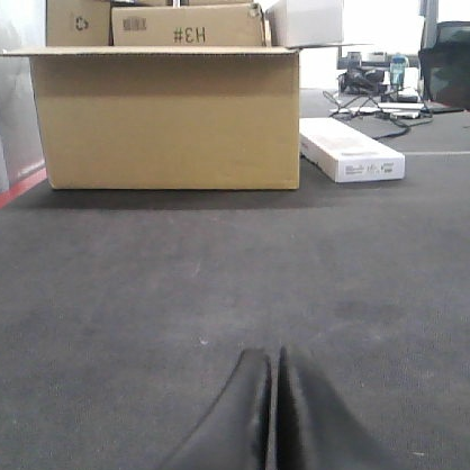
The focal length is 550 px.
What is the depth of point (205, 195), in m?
0.982
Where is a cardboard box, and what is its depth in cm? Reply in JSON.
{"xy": [166, 118], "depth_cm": 94.8}
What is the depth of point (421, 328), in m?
0.517
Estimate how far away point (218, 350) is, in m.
0.484
